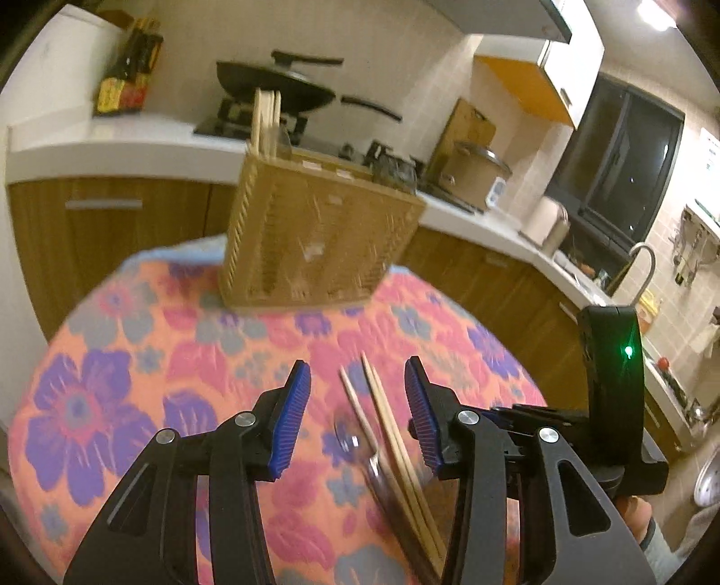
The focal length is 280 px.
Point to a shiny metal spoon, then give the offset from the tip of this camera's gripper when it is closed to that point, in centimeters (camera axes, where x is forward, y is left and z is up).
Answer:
(356, 443), offset (6.1, 0.2, -7.6)

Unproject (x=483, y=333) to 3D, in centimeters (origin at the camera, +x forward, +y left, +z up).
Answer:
(42.5, -20.6, -5.7)

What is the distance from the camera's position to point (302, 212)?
206 mm

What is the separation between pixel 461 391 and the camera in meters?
0.289

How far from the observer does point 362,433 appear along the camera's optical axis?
20.1 cm

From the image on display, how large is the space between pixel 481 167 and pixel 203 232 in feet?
3.118

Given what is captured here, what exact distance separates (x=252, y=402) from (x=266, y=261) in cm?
11.6

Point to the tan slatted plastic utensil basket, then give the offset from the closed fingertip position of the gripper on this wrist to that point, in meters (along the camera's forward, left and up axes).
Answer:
[315, 239], offset (0.101, 0.037, 0.086)

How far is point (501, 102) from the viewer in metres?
1.026

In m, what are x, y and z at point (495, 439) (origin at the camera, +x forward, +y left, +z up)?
(0.064, -0.038, -0.040)

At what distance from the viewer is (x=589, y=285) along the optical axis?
1079 millimetres

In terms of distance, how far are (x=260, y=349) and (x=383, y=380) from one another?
11.7cm

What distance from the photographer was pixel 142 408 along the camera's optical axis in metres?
0.133

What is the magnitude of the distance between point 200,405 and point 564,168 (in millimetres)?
2023

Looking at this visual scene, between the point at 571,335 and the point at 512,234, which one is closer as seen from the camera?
the point at 571,335

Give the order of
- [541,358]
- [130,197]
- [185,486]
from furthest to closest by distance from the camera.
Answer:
1. [541,358]
2. [130,197]
3. [185,486]

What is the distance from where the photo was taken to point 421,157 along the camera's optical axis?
1.102m

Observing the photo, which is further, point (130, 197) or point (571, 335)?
point (571, 335)

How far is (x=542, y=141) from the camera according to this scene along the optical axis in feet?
3.504
